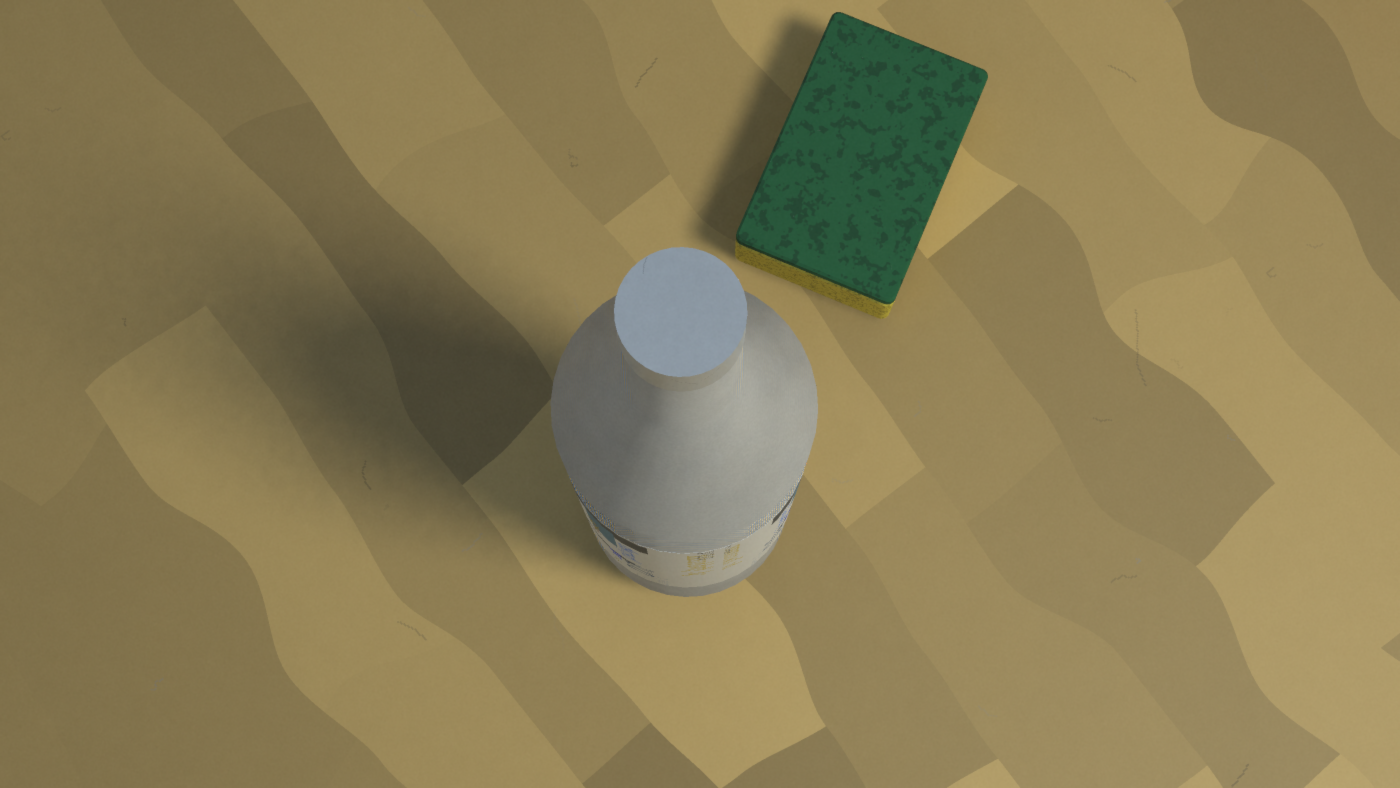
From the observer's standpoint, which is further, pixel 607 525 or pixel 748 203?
pixel 748 203

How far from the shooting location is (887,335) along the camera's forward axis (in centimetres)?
73.7

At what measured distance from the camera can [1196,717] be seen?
27.93 inches

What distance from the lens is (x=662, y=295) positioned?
43.0 cm

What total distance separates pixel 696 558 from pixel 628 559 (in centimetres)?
5.5

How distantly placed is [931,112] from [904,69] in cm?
2.0

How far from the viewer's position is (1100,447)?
0.729 m

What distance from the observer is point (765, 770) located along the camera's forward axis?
706 mm

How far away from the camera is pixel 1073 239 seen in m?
0.744

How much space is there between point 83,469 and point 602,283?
0.210 metres

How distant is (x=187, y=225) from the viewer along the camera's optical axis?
0.745 metres

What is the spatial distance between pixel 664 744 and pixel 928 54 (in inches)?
10.96

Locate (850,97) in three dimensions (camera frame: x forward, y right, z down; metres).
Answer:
(0.724, 0.057, -0.112)

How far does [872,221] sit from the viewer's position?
2.344 feet

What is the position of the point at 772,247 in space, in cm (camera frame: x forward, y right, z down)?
(71.2, 2.7, -5.5)

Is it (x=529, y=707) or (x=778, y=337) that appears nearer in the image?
(x=778, y=337)

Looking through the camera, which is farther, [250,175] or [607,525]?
[250,175]
